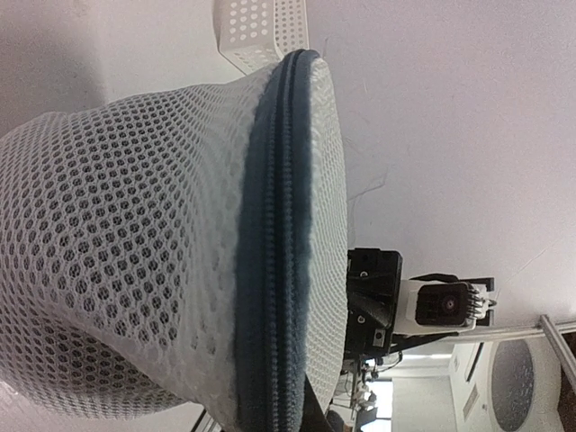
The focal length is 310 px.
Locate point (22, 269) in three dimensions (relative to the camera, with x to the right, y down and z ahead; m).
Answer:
(-0.060, 0.013, 0.053)

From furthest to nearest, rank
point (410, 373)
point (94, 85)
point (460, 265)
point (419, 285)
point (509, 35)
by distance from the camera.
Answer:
point (410, 373) > point (460, 265) > point (509, 35) > point (419, 285) > point (94, 85)

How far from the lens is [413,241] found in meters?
0.685

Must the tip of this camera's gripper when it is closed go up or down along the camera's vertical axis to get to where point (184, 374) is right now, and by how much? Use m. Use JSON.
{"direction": "up", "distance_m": 0.021}

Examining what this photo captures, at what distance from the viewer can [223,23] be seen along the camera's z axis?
14.25 inches

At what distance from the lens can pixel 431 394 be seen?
3999 mm

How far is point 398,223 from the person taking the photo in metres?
0.681

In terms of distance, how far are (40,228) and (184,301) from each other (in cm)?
3.9

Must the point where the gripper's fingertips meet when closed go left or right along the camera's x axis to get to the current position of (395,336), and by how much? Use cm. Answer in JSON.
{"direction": "right", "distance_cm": 11.0}

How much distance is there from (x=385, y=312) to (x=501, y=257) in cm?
60.6

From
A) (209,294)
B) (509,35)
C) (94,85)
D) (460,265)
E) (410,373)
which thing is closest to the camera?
(209,294)

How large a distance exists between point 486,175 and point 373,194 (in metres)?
0.273

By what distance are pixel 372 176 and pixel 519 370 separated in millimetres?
3305

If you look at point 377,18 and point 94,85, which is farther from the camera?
point 377,18

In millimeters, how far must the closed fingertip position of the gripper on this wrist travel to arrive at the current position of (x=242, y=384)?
49

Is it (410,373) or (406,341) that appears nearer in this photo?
(406,341)

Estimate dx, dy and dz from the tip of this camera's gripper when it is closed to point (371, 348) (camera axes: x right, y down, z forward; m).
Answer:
(0.084, 0.072, 0.160)

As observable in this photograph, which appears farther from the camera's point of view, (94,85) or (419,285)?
(419,285)

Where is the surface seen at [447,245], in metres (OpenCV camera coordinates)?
(0.402, 0.081, 0.662)

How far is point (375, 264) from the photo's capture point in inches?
10.78

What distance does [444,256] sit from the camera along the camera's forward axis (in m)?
0.673

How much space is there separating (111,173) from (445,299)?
0.244 m

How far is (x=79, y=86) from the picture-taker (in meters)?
0.172

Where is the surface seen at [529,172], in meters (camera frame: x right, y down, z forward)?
(0.579, -0.091, 0.548)

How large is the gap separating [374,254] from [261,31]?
29.9 cm

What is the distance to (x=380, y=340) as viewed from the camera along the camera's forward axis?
251 millimetres

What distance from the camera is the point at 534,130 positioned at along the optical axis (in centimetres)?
51.5
